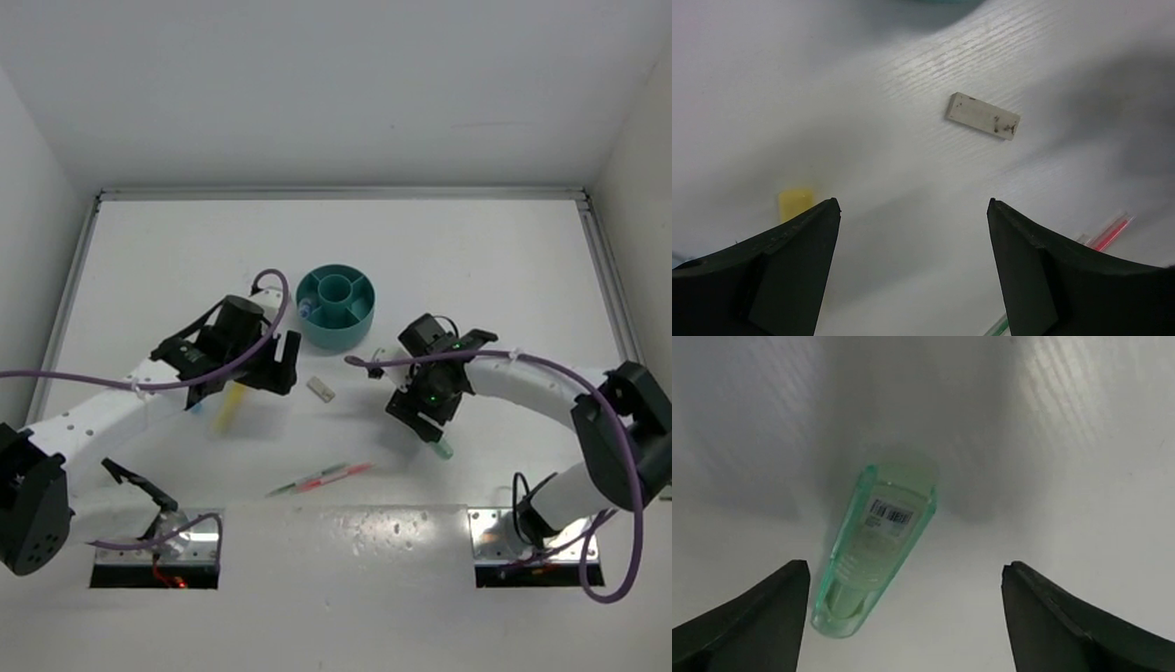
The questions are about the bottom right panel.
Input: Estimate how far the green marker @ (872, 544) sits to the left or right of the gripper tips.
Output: 1.1 cm to the left
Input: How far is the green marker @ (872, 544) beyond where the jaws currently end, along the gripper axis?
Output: 1.2 cm
